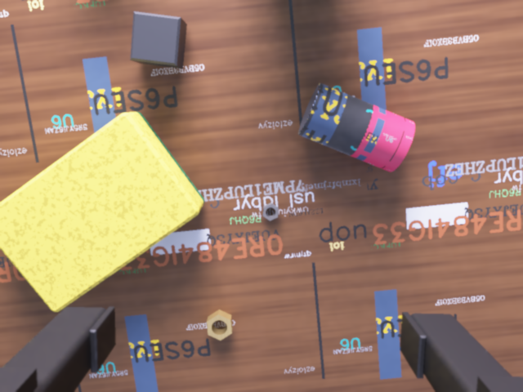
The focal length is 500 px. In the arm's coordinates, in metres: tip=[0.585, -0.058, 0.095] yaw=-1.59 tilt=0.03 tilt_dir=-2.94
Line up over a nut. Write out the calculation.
Nut: at (270, 216)
Where the gripper would land: (258, 203)
Error right in the image: about 0.008 m
Error up in the image: about -0.008 m
Image right, in the arm's axes = (cos(yaw), sin(yaw)) = (cos(-1.59), sin(-1.59)) = (-0.019, -1.000)
Image up, in the arm's axes = (-sin(yaw), cos(yaw)) = (1.000, -0.019)
Move = error right * image right + error up * image up = 0.008 * (-0.019, -1.000) + (-0.008) * (1.000, -0.019) = (-0.008, -0.008) m
Goal = tip + move = (0.585, -0.058) + (-0.008, -0.008) = (0.577, -0.066) m
Distance to move = sqrt((-0.008)^2 + (-0.008)^2) = 0.011 m
Lined up already (within 0.02 m)? 0.011 < 0.02, so yes
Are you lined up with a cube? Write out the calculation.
Cube: at (158, 40)
Where the gripper would land: (258, 203)
Error right in the image: about -0.059 m
Error up in the image: about 0.098 m
Image right, in the arm's axes = (cos(yaw), sin(yaw)) = (cos(-1.59), sin(-1.59)) = (-0.019, -1.000)
Image up, in the arm's axes = (-sin(yaw), cos(yaw)) = (1.000, -0.019)
Move = error right * image right + error up * image up = -0.059 * (-0.019, -1.000) + 0.098 * (1.000, -0.019) = (0.099, 0.057) m
Goal = tip + move = (0.585, -0.058) + (0.099, 0.057) = (0.684, -0.001) m
Distance to move = sqrt(0.099^2 + 0.057^2) = 0.114 m
Lined up (within 0.02 m)? 0.114 >= 0.02, so no
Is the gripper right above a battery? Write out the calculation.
Battery: at (357, 128)
Where the gripper would land: (258, 203)
Error right in the image: about 0.055 m
Error up in the image: about 0.052 m
Image right, in the arm's axes = (cos(yaw), sin(yaw)) = (cos(-1.59), sin(-1.59)) = (-0.019, -1.000)
Image up, in the arm's axes = (-sin(yaw), cos(yaw)) = (1.000, -0.019)
Move = error right * image right + error up * image up = 0.055 * (-0.019, -1.000) + 0.052 * (1.000, -0.019) = (0.051, -0.056) m
Goal = tip + move = (0.585, -0.058) + (0.051, -0.056) = (0.636, -0.114) m
Distance to move = sqrt(0.051^2 + (-0.056)^2) = 0.076 m
Lined up (within 0.02 m)? 0.076 >= 0.02, so no
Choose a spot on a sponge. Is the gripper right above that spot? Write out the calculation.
Sponge: at (96, 210)
Where the gripper would land: (258, 203)
Error right in the image: about -0.095 m
Error up in the image: about 0.001 m
Image right, in the arm's axes = (cos(yaw), sin(yaw)) = (cos(-1.59), sin(-1.59)) = (-0.019, -1.000)
Image up, in the arm's axes = (-sin(yaw), cos(yaw)) = (1.000, -0.019)
Move = error right * image right + error up * image up = -0.095 * (-0.019, -1.000) + 0.001 * (1.000, -0.019) = (0.003, 0.095) m
Goal = tip + move = (0.585, -0.058) + (0.003, 0.095) = (0.588, 0.037) m
Distance to move = sqrt(0.003^2 + 0.095^2) = 0.095 m
Lined up (within 0.02 m)? 0.095 >= 0.02, so no
